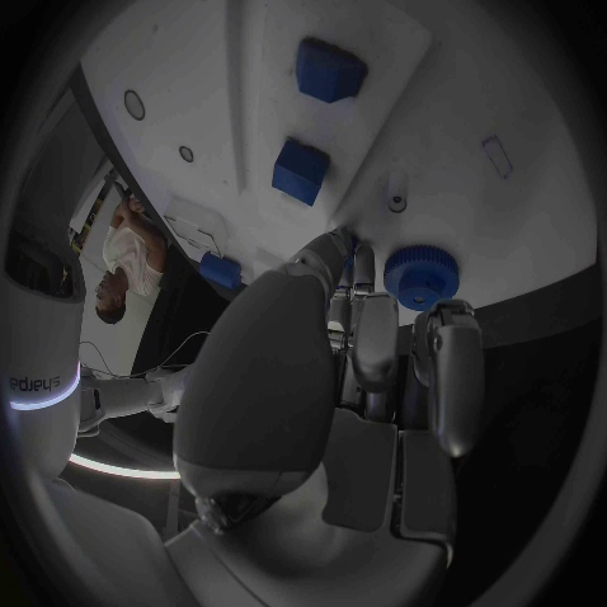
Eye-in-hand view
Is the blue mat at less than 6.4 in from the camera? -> I don't see the blue mat anywhere in the frame.
Locate a ridged blue knob and estimate the distance from the camera (inches). -> (422, 273), 4.0 in
